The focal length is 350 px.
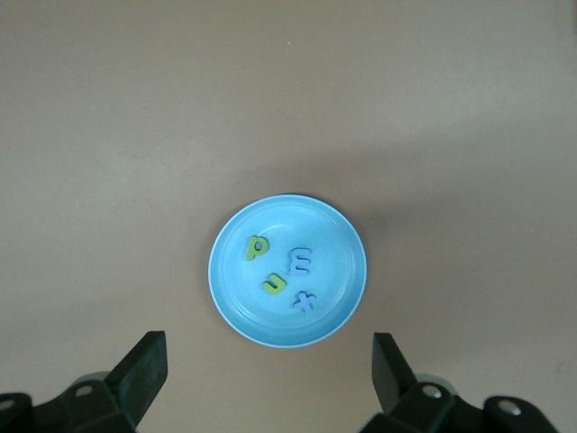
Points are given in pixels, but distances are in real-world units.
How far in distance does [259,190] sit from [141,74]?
0.199 m

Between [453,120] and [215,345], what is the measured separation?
0.436m

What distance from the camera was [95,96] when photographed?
1.378 ft

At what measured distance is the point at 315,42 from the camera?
42.9cm

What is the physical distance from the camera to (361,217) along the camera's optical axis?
1.524 ft

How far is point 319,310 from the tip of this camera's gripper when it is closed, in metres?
0.316

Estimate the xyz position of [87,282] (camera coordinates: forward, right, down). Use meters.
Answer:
(0.452, -0.266, 0.081)

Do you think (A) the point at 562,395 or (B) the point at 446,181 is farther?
(A) the point at 562,395

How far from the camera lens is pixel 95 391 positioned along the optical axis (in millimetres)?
103

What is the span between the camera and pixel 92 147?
1.404 ft

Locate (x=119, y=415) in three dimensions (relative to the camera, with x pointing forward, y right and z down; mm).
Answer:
(86, -43, 49)

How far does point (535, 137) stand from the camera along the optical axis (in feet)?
1.531

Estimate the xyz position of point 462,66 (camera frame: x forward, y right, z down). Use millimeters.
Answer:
(446, 220, -198)

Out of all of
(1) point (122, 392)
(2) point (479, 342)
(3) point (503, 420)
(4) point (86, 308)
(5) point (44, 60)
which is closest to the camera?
(3) point (503, 420)

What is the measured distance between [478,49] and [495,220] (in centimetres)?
22.7

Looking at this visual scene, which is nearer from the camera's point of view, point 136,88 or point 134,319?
point 136,88

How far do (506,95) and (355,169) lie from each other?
0.222 metres

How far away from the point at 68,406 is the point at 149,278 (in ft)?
1.248

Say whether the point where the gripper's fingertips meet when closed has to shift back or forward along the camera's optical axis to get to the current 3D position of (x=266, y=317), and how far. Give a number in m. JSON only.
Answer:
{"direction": "forward", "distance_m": 0.305}

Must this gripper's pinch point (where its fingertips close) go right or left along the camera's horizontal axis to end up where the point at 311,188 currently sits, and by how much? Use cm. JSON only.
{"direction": "right", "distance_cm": 3.6}

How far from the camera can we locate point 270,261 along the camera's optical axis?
45.9 centimetres

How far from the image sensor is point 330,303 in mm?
470

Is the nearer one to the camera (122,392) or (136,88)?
(122,392)

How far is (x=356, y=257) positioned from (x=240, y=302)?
0.163m

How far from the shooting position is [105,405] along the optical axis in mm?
96

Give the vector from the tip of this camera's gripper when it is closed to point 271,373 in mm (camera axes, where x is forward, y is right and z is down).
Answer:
(324, -17, 152)

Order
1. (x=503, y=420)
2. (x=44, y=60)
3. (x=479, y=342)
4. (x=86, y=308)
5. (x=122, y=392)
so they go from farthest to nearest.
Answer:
(x=479, y=342) > (x=86, y=308) > (x=44, y=60) > (x=122, y=392) > (x=503, y=420)
